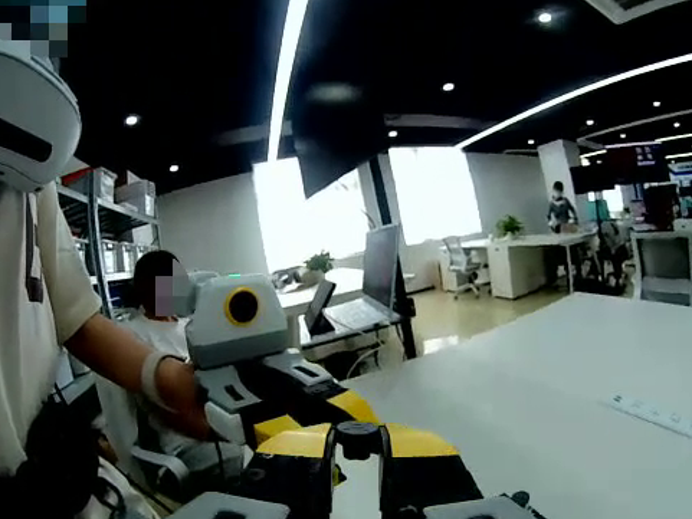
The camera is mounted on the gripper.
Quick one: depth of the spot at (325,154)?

38.6 in.

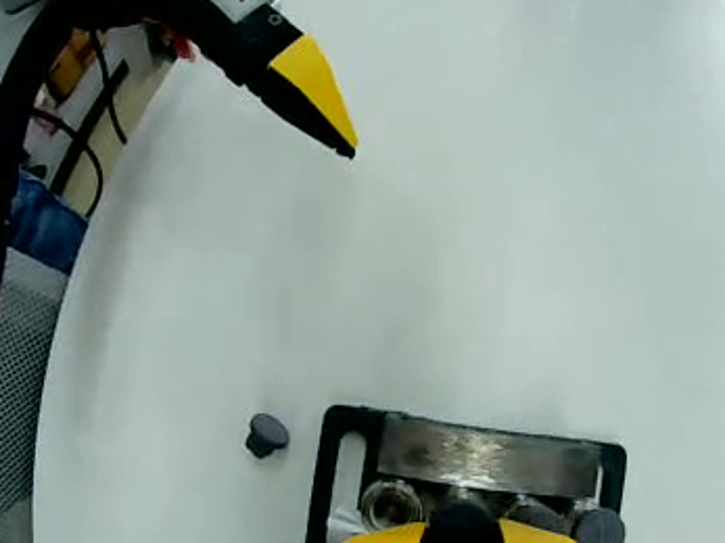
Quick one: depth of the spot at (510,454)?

5.3 in.

